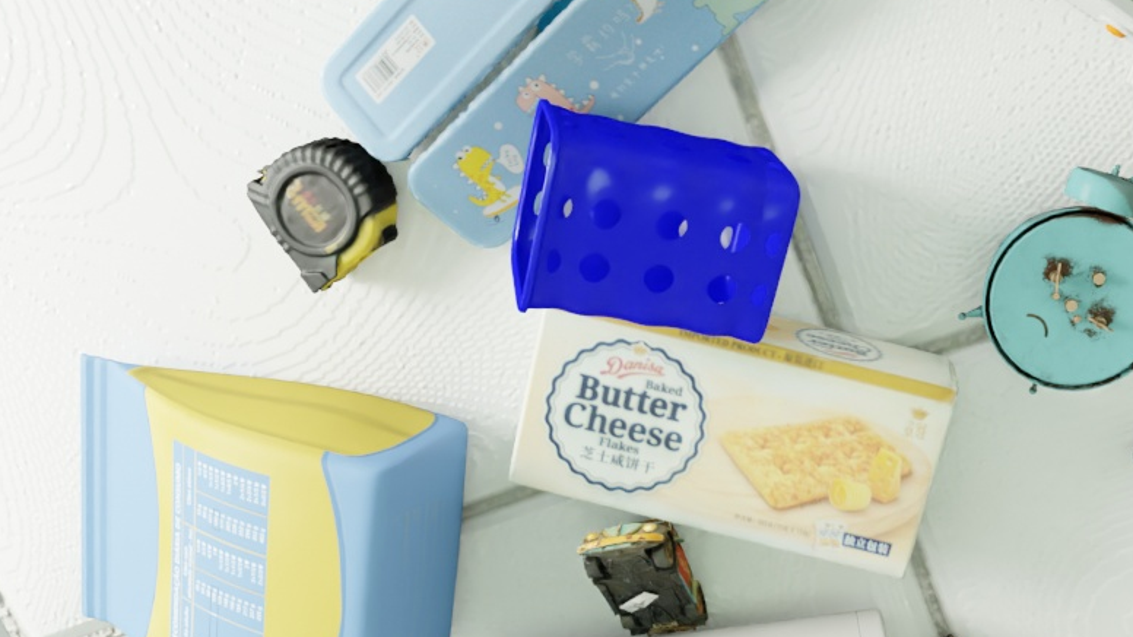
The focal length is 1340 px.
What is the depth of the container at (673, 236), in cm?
62.1
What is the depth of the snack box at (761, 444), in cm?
67.6
